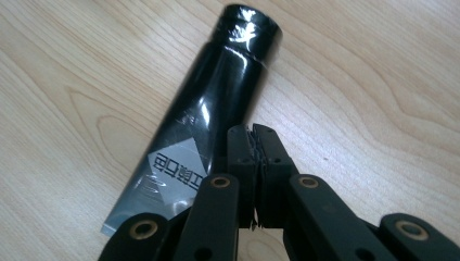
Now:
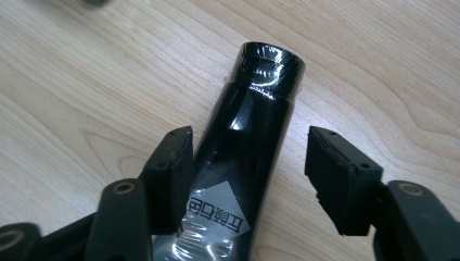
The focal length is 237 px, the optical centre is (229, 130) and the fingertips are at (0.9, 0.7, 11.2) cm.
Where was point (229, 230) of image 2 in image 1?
[191, 188]
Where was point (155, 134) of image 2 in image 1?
[136, 96]
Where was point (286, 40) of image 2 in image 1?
[273, 17]
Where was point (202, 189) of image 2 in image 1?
[168, 146]
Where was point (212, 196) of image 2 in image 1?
[177, 153]
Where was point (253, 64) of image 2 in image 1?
[228, 24]
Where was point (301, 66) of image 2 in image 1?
[277, 32]
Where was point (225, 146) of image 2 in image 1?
[193, 103]
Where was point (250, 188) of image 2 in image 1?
[215, 147]
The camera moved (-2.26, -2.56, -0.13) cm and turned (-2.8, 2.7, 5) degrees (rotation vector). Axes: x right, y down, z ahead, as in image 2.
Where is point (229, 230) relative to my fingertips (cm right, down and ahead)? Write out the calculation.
Same point in image 1: (191, 188)
Lens distortion: small
Without the rotation = (191, 188) rotated by (2.8, -2.7, -5) degrees = (185, 180)
Parallax in y = 180 - 230 = -50 px
Pixels from centre = 180 - 130 = 50 px
Depth = (focal length * move down - pixels from centre * move ahead) / parallax = (237 * (-2.56) - 50 * (-0.13)) / (-50) = (-606.72 - (-6.5)) / (-50) = -600.22 / (-50) = 12.0 cm
Right of the camera = (x - centre x) * depth / focal length = (229 - 229) * 12.0 / 237 = 0.0 cm
Down from the camera = (y - centre y) * depth / focal length = (230 - 130) * 12.0 / 237 = 5.1 cm
From the fingertips = (right, down, depth) - fingertips = (0.0, 5.1, 12.0) - (0.9, 0.7, 11.2) = (-0.9, 4.4, 0.8) cm
If I closed now, would that point be between the fingertips? no
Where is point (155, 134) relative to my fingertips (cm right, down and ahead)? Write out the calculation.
Same point in image 1: (136, 96)
Lens distortion: small
Without the rotation = (136, 96) rotated by (2.8, -2.7, -5) degrees = (119, 92)
Parallax in y = 92 - 134 = -42 px
Pixels from centre = 92 - 130 = -38 px
Depth = (focal length * move down - pixels from centre * move ahead) / parallax = (237 * (-2.56) - (-38) * (-0.13)) / (-42) = (-606.72 - 4.94) / (-42) = -611.66 / (-42) = 14.6 cm
Right of the camera = (x - centre x) * depth / focal length = (155 - 229) * 14.6 / 237 = -4.6 cm
Down from the camera = (y - centre y) * depth / focal length = (134 - 130) * 14.6 / 237 = 0.2 cm
From the fingertips = (right, down, depth) - fingertips = (-4.6, 0.2, 14.6) - (0.9, 0.7, 11.2) = (-5.5, -0.5, 3.4) cm
If I closed now, would that point be between the fingertips? no
